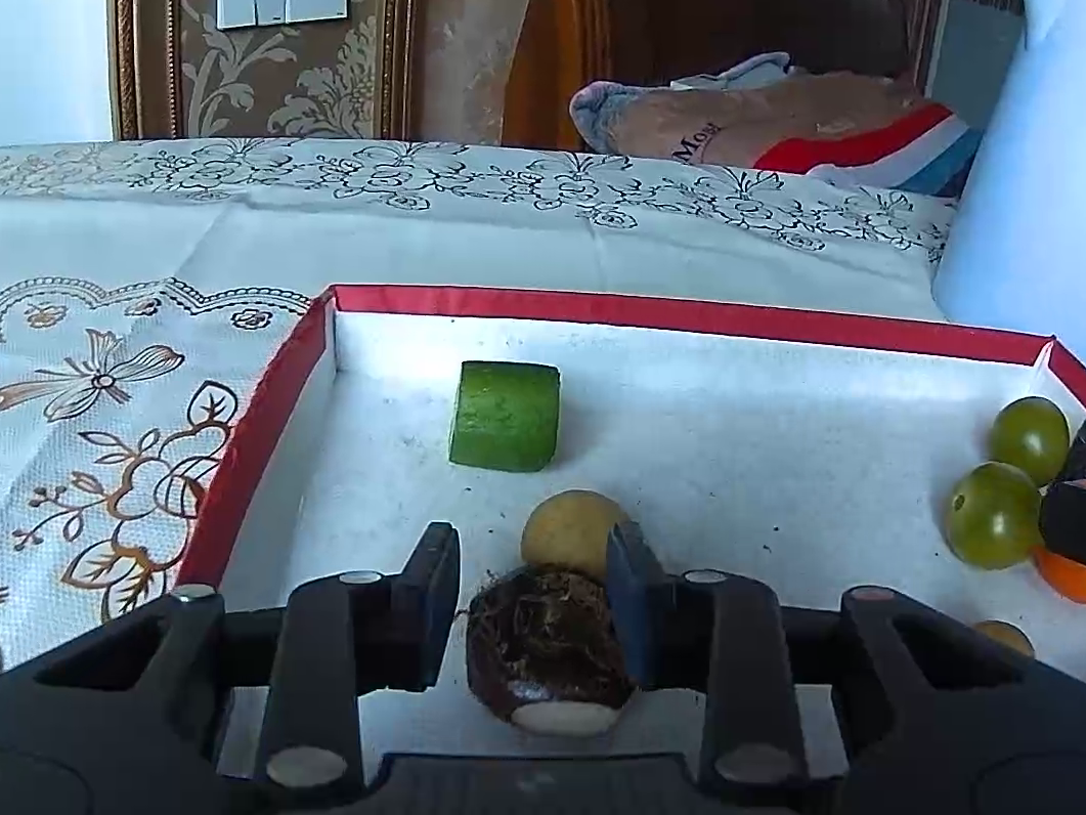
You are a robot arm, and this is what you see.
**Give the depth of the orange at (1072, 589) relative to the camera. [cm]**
Approximately 19.0 centimetres

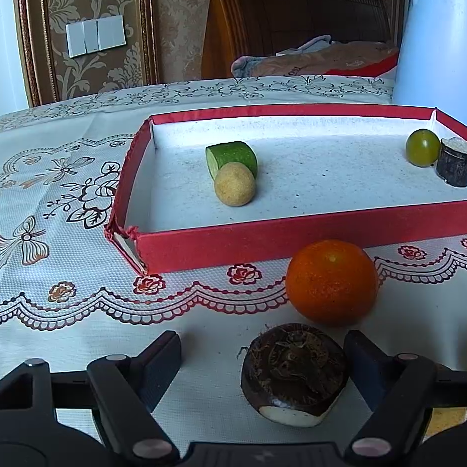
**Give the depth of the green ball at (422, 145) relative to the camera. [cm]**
Approximately 29.9 centimetres

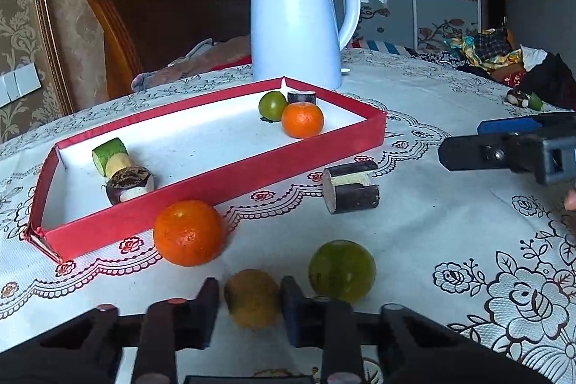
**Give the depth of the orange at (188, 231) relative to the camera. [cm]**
Approximately 18.5 centimetres

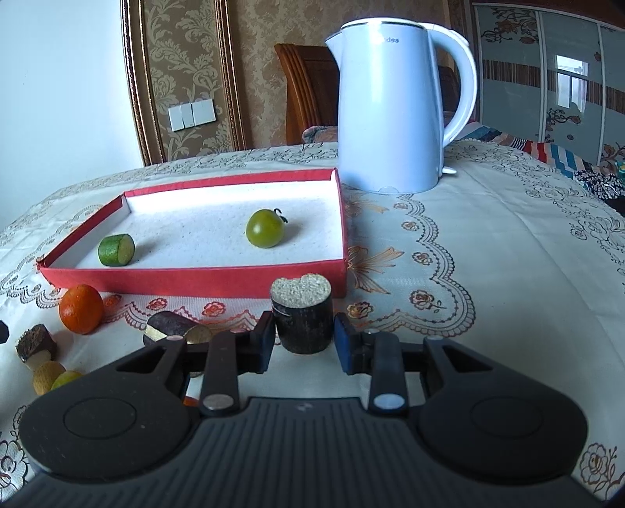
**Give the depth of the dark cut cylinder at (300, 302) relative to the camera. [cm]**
Approximately 12.5 centimetres

